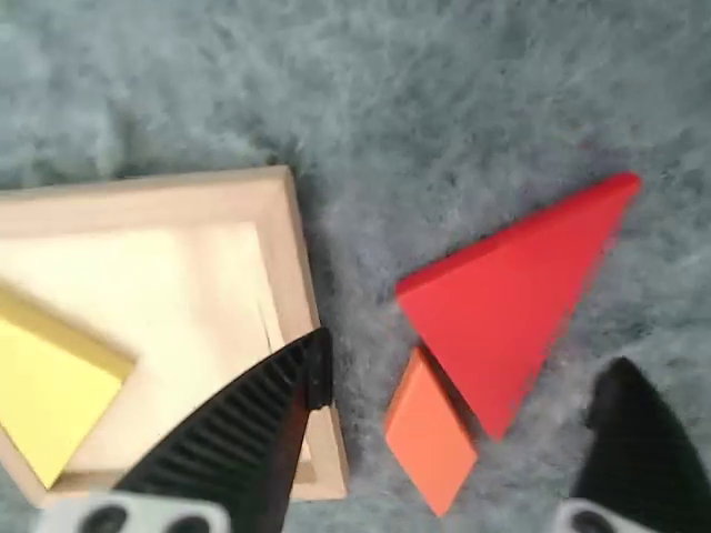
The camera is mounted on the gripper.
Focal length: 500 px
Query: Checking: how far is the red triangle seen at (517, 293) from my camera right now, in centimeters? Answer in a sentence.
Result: The z-distance from the camera to the red triangle seen at (517, 293) is 14.0 cm.
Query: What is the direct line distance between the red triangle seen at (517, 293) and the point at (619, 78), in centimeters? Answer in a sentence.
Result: The straight-line distance between the red triangle seen at (517, 293) and the point at (619, 78) is 5.9 cm.
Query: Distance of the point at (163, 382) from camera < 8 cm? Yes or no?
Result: no
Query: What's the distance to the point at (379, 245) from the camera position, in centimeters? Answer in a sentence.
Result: Measured from the camera, the point at (379, 245) is 14.3 cm away.
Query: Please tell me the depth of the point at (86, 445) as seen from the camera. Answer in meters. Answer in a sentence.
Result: The distance between the lens and the point at (86, 445) is 0.178 m.
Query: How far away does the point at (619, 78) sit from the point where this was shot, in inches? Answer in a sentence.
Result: The point at (619, 78) has a depth from the camera of 4.7 in.
